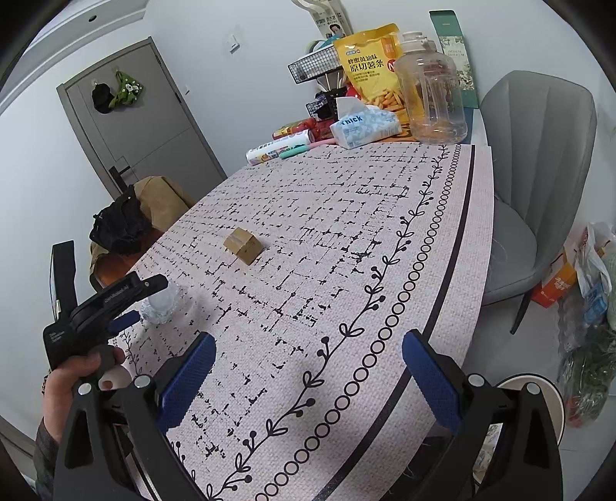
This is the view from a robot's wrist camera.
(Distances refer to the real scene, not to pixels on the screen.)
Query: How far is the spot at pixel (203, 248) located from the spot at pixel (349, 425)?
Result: It comes to 13.8 inches.
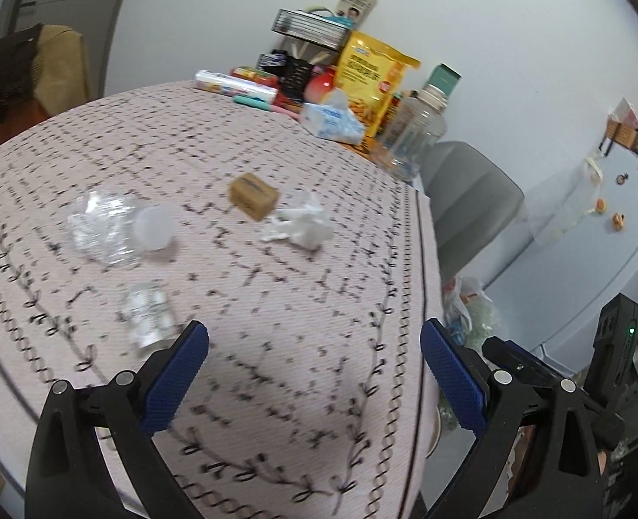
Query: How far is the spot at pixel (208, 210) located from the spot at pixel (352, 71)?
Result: It comes to 23.5 inches.
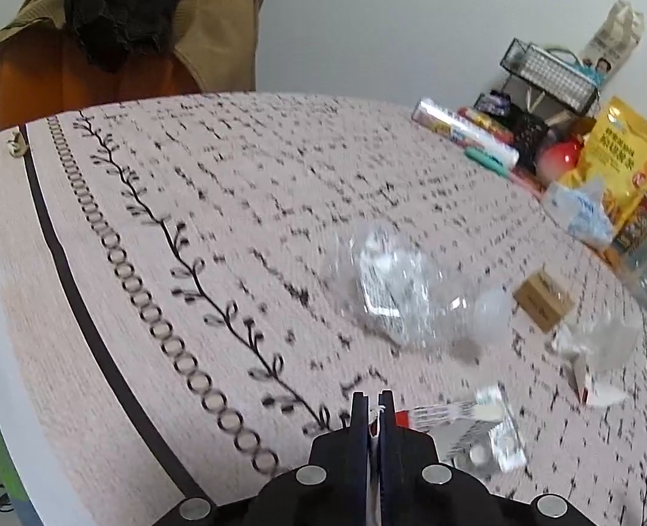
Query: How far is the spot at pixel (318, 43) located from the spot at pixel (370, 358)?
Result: It comes to 58.8 inches.
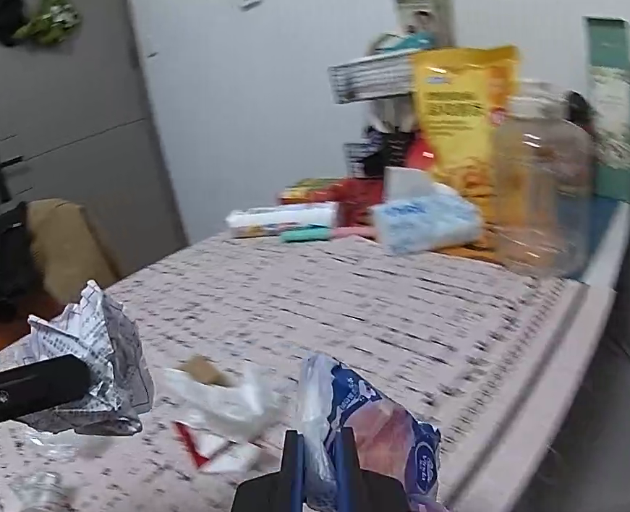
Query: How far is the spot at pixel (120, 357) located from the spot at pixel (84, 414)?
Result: It comes to 1.1 inches.
